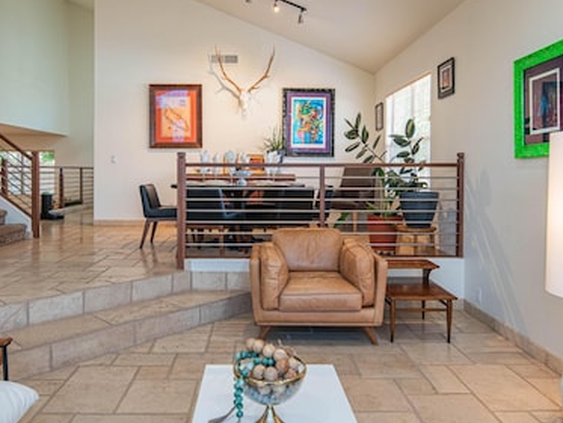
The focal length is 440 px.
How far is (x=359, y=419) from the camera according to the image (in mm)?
2423

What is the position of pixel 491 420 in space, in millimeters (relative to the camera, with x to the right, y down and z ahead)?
(1072, 1063, 2437)

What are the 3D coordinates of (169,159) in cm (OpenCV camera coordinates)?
(-171, -81, 665)

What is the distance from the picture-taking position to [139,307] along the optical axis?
356 cm

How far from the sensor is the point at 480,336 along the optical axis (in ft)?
11.8

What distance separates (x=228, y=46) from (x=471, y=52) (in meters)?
3.89

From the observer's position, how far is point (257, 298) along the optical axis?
131 inches

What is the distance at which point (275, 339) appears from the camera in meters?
3.52

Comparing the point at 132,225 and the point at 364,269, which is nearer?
the point at 364,269

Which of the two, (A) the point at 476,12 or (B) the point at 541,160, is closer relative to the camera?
(B) the point at 541,160

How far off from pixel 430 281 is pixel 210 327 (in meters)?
1.95

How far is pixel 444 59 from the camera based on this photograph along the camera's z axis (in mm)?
4345

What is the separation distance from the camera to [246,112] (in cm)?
674

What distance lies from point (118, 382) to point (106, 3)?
571 centimetres

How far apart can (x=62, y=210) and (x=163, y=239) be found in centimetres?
353

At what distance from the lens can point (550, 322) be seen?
2.98 metres

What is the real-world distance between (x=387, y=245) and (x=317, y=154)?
3.11m

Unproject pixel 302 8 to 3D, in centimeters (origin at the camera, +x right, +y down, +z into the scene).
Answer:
(26, -254, 536)

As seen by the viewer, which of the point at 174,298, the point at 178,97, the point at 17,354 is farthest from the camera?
the point at 178,97

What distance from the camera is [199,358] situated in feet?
10.2

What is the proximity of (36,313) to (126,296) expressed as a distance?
683 millimetres

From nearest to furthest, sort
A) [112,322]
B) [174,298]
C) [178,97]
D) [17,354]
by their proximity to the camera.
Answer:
[17,354]
[112,322]
[174,298]
[178,97]
